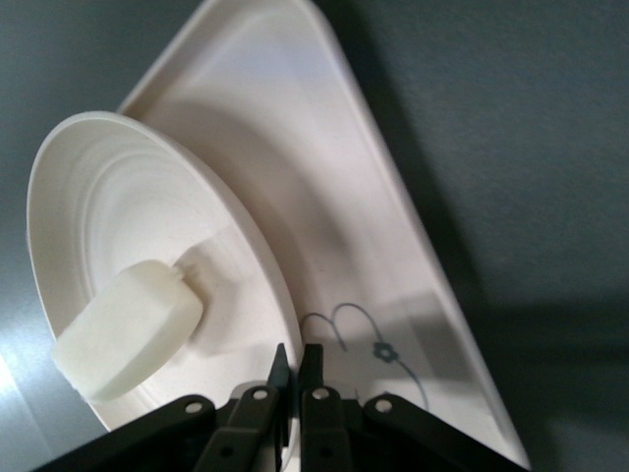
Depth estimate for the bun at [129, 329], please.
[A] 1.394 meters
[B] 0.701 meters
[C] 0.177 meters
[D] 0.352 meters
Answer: C
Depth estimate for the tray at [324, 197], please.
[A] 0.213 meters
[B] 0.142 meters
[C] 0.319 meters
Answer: B
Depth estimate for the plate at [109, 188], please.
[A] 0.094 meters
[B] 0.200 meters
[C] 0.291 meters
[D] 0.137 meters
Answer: B
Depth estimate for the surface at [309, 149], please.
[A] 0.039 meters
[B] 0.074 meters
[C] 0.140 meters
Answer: C
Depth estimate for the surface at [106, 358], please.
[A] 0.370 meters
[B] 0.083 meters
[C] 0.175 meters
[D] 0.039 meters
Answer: C
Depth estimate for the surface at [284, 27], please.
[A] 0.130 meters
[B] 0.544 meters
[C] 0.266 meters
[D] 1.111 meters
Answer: A
